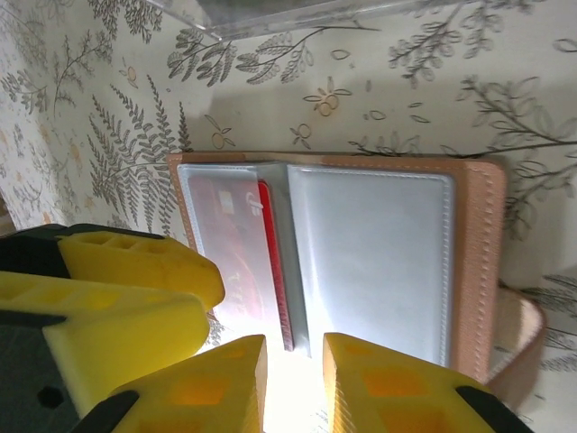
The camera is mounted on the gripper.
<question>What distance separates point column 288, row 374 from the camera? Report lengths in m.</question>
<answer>0.202</answer>
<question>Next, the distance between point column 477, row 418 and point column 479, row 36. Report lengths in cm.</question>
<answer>8.9</answer>
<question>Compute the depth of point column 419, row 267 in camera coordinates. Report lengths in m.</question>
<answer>0.114</answer>
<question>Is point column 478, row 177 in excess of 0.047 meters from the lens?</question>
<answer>Yes.</answer>
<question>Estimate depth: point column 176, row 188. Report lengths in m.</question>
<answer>0.197</answer>
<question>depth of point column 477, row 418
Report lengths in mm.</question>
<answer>54</answer>
